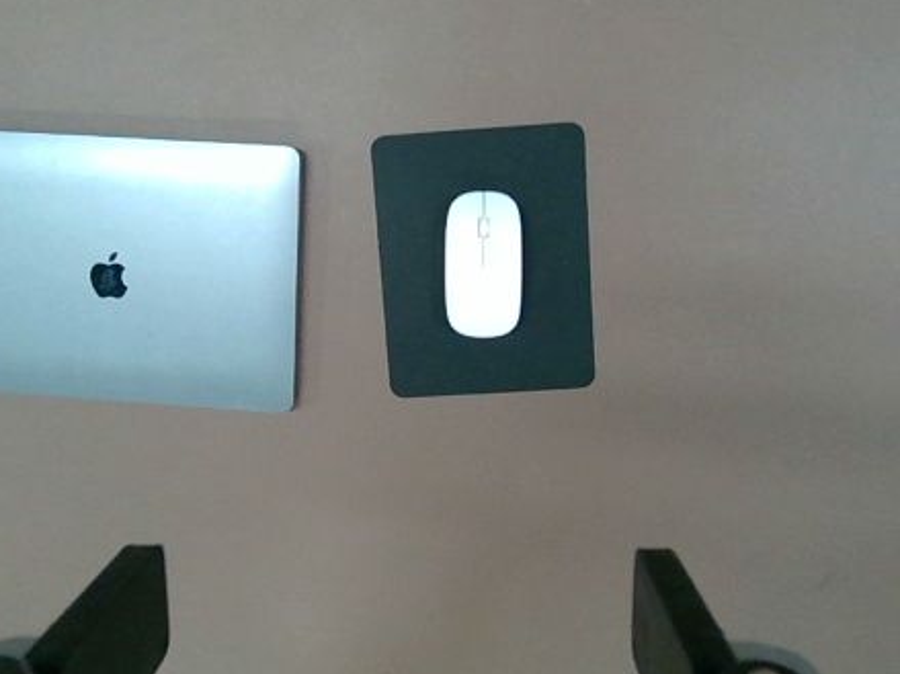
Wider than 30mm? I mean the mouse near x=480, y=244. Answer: yes
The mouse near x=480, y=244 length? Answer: 112mm
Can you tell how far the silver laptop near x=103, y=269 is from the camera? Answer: 629mm
